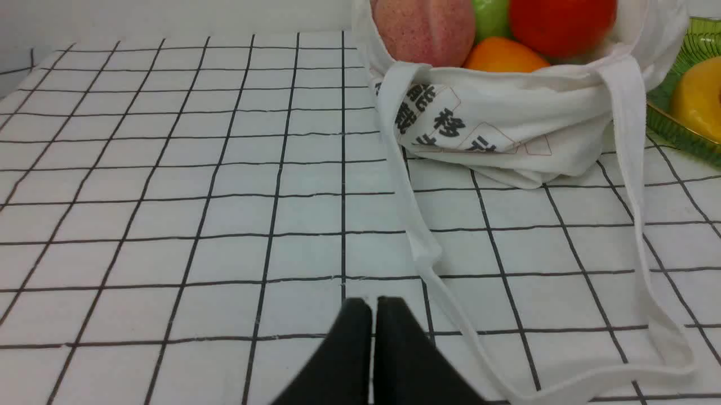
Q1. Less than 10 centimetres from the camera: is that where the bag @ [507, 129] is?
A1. no

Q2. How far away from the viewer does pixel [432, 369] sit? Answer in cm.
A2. ~8.4 centimetres

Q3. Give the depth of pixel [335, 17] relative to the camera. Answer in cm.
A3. ~54.9 centimetres

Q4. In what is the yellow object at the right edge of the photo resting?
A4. In a green basket

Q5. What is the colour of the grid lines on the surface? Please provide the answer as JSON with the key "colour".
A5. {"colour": "black"}

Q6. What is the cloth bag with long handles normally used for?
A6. It is normally used for carrying goods such as shopping.

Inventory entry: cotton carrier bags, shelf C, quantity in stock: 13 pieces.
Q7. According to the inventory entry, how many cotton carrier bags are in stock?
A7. The inventory entry records 13 pieces in stock.

